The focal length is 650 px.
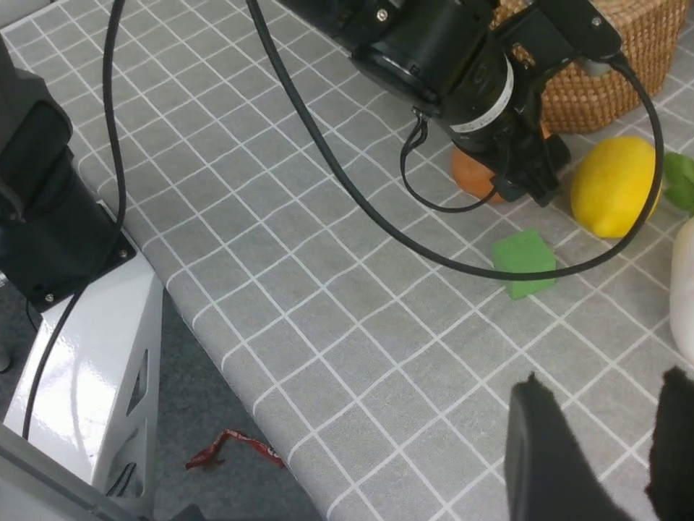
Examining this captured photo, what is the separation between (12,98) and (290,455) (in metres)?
0.31

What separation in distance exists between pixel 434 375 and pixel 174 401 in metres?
1.00

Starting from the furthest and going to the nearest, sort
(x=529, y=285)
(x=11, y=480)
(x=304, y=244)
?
1. (x=304, y=244)
2. (x=529, y=285)
3. (x=11, y=480)

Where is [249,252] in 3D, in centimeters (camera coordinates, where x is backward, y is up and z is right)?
(-56.9, 0.7, -8.5)

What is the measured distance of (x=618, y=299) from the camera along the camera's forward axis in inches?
19.43

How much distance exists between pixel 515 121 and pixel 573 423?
0.677 ft

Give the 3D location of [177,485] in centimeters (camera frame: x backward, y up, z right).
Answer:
(-125.5, -43.1, -32.5)

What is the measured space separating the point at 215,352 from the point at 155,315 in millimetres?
107

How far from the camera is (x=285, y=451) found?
0.47 m

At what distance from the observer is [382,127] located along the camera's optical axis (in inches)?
25.10

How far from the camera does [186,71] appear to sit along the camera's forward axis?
0.73 metres

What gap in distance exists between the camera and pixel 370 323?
0.51 m

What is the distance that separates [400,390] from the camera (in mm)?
474

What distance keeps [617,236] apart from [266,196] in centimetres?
30.2

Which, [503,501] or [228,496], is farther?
[228,496]

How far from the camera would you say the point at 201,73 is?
0.73 metres

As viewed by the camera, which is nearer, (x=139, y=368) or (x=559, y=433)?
(x=559, y=433)

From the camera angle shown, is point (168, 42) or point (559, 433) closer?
point (559, 433)

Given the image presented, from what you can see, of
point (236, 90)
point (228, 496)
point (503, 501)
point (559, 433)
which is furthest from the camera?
point (228, 496)

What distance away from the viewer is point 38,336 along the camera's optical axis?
1.875 feet

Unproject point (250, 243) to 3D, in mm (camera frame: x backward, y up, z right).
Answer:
(-575, 15, -85)

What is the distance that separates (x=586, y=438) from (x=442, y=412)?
0.10m

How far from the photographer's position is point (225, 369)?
20.07 inches
